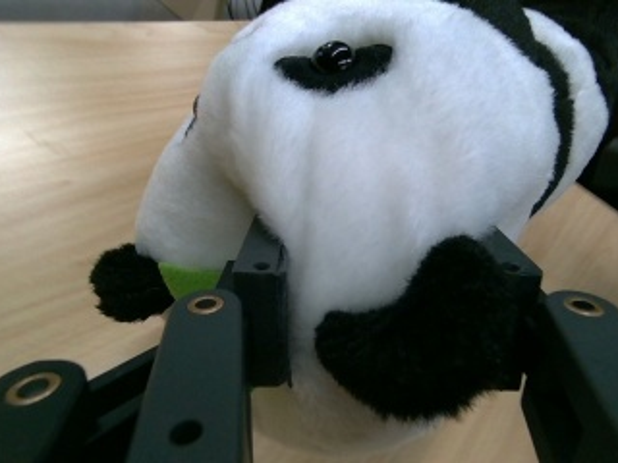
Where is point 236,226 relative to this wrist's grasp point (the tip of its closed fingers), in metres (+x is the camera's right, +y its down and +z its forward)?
(-0.035, -0.003, 0.010)

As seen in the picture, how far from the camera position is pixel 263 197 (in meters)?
0.092

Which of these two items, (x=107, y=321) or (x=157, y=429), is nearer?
(x=157, y=429)

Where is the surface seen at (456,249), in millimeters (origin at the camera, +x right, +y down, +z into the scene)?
(27, 3, 77)

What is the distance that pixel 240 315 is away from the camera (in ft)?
0.231

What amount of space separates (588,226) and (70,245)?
1.575 feet

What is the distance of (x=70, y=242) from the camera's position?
0.224 m

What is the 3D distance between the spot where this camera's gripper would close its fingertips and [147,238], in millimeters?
70

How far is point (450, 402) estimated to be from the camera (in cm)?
6.8

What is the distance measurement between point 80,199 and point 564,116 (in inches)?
9.52

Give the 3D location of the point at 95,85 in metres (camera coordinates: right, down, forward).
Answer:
(-0.163, -0.112, 0.325)

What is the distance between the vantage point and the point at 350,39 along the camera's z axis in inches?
3.82

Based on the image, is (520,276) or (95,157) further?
(95,157)

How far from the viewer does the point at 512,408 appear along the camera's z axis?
0.242 metres

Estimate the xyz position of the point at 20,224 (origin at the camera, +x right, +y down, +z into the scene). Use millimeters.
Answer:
(-149, -4, 222)

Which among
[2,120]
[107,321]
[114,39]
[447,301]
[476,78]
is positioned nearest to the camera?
[447,301]

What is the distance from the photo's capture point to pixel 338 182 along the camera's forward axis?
97 mm

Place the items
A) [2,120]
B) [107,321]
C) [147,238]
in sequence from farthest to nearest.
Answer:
1. [2,120]
2. [107,321]
3. [147,238]

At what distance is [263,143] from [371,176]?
0.082ft

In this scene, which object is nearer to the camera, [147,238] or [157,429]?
[157,429]

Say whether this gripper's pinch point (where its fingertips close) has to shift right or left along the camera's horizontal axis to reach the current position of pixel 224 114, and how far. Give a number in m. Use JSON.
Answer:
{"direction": "left", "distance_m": 0.034}

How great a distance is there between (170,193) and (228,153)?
3.5 centimetres

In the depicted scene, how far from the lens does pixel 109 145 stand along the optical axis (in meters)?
0.283

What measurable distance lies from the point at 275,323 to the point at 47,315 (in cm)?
16.1

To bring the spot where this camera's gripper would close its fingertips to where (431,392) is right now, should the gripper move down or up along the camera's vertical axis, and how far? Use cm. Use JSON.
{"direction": "down", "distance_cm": 2.5}

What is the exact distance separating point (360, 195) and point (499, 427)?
203mm

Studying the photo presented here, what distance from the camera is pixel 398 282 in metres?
0.082
